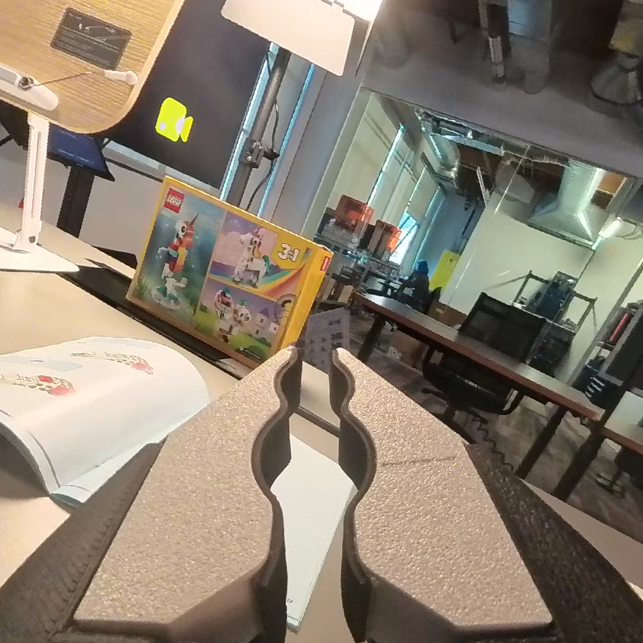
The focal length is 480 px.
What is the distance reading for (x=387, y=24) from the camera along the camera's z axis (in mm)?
4694

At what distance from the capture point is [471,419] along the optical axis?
3565 mm

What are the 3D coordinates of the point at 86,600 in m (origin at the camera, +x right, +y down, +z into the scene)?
(-0.033, 0.039, 0.061)

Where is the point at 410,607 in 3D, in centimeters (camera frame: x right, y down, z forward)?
(1.2, 4.0, 6.1)

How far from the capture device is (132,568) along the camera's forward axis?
6.6 centimetres

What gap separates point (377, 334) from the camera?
8.878ft

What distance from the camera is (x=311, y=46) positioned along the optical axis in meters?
0.73

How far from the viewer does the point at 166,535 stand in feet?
0.24

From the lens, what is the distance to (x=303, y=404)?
46.3cm

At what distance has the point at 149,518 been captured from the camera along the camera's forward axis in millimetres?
75

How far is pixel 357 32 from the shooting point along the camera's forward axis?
0.74 meters

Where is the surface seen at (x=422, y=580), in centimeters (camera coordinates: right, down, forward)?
(1.5, 3.8, 6.5)
